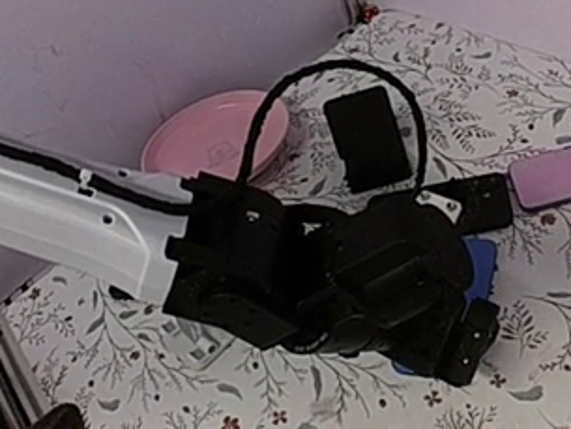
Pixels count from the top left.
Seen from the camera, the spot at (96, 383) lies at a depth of 632 millimeters.
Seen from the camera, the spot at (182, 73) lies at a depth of 863 millimeters.
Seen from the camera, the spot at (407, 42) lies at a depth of 857 millimeters.
